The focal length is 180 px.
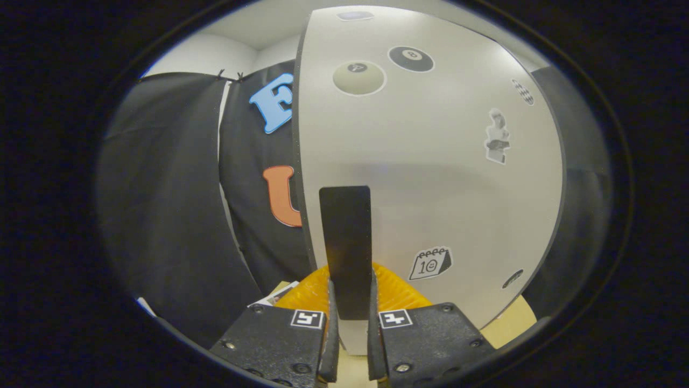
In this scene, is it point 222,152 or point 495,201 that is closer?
point 495,201

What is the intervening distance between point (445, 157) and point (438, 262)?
11.8cm

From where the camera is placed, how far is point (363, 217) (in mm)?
106

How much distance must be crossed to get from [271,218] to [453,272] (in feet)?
2.840

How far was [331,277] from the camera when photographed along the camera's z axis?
0.365ft

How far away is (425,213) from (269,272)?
1040 mm

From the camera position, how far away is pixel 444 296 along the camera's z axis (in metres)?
0.163

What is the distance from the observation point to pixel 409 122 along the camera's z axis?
5.02 inches

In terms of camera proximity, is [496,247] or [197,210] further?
[197,210]

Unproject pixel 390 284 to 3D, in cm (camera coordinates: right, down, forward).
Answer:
(2.7, 6.3, 10.2)

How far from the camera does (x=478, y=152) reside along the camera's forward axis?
0.403ft

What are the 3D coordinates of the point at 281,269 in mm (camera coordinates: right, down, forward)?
(-386, 442, 878)

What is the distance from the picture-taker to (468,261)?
0.491 feet

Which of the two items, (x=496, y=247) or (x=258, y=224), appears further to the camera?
(x=258, y=224)

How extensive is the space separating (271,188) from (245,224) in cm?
29.1

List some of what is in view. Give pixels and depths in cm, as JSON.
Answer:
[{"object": "flat black handle", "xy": [346, 237], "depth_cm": 10.8}, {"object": "white shoe cabinet door", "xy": [430, 161], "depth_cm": 13.3}]

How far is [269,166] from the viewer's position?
833 millimetres

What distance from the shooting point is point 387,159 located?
13.7cm
